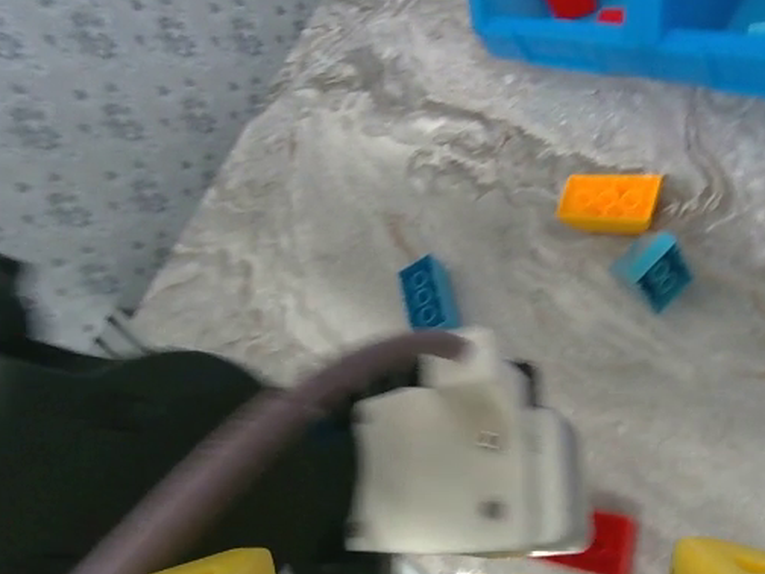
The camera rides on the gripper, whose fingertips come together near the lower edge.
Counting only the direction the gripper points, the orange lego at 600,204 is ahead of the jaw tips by 31.7 cm.
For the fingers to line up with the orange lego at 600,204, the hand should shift 8.8 cm right.
